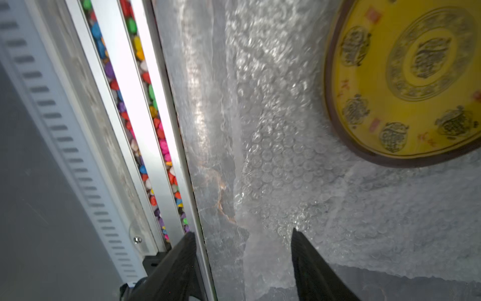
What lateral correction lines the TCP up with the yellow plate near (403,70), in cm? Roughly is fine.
12 cm right
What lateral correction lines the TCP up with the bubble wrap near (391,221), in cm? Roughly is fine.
16 cm right
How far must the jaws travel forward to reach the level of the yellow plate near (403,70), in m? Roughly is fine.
0.07 m
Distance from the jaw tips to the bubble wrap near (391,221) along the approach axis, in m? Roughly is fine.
0.07 m
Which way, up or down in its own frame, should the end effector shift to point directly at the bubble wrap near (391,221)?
down
